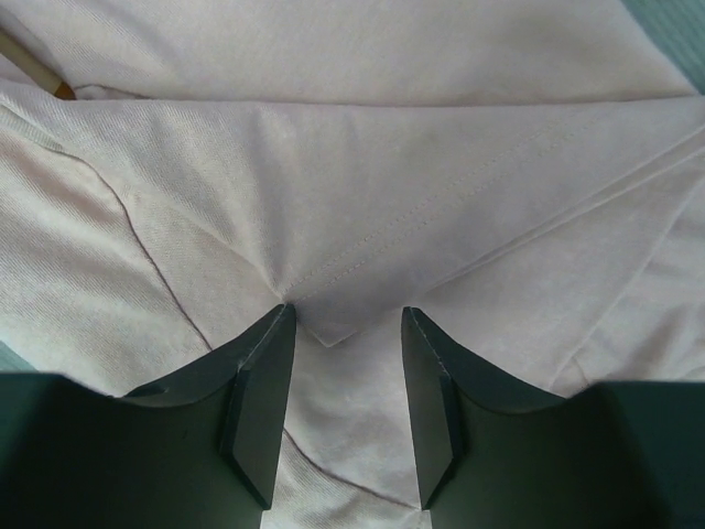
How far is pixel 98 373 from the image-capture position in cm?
15.9

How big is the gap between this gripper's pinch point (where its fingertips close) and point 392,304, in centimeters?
2.3

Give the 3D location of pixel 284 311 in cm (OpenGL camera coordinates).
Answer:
(-2.2, -1.5, -13.5)

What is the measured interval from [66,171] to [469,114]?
139mm

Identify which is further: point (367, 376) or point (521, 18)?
point (367, 376)

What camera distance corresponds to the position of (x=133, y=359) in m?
0.161

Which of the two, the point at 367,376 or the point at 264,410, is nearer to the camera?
the point at 264,410

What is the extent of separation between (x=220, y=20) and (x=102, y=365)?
129 millimetres

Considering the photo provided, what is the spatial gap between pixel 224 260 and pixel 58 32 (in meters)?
0.092

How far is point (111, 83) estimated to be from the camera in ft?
0.478

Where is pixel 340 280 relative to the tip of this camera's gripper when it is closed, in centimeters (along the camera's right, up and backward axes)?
(-0.2, 1.2, -0.8)

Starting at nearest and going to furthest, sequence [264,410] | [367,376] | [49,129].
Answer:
[264,410] → [49,129] → [367,376]

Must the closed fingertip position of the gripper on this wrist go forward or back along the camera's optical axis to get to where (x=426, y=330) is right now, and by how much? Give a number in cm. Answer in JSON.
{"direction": "back", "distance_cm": 3.3}

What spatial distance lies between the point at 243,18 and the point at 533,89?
0.098m

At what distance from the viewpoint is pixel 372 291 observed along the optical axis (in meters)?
0.160

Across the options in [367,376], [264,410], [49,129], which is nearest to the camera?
[264,410]

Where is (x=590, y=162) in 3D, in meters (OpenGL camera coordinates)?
(0.083, 0.035, -0.149)

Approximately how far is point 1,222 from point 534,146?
0.188 m

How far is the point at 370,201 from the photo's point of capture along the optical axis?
153mm

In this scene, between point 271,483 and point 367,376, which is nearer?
point 271,483

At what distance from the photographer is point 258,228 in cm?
14.9

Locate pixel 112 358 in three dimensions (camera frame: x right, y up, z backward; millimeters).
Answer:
(-90, -35, -159)

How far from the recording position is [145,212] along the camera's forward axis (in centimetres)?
14.9

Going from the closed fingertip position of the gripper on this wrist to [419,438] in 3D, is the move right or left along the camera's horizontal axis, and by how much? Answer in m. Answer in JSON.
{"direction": "right", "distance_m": 0.018}

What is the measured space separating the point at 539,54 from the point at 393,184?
0.207 feet

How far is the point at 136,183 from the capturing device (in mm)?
141

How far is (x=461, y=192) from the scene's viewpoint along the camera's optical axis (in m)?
0.152
